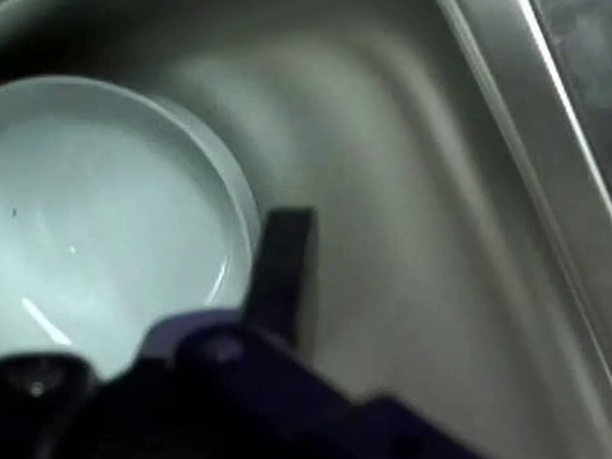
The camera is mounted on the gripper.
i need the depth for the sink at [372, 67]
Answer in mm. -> 517
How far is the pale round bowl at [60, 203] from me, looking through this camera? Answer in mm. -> 561
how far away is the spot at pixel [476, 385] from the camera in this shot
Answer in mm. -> 532
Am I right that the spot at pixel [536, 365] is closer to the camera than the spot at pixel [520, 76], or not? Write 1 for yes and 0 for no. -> 0
